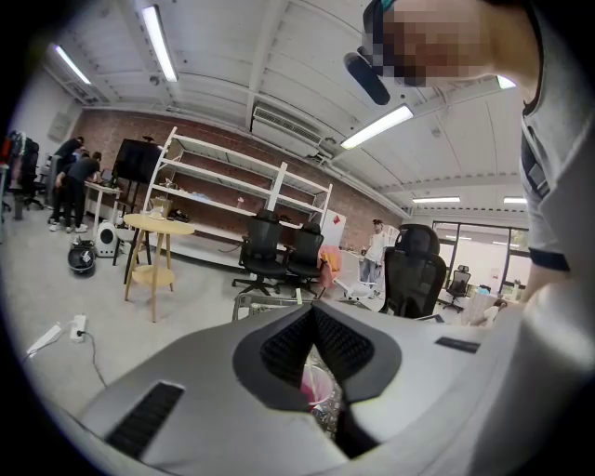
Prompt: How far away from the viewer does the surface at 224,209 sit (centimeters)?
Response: That's 227.5 cm.

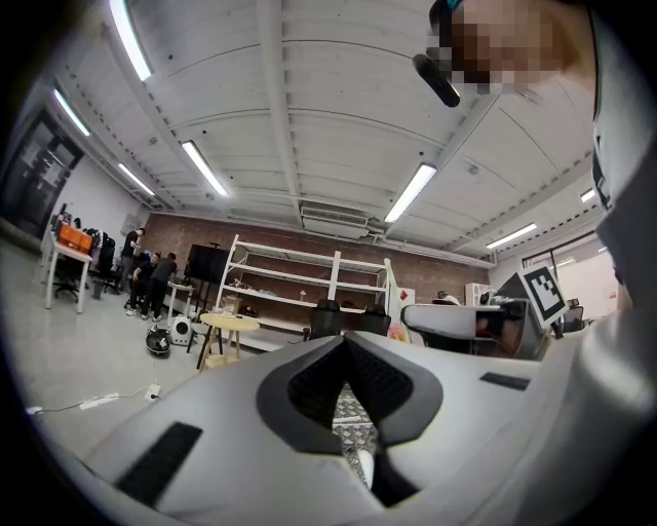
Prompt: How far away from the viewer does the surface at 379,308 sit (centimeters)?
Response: That's 232.9 cm.

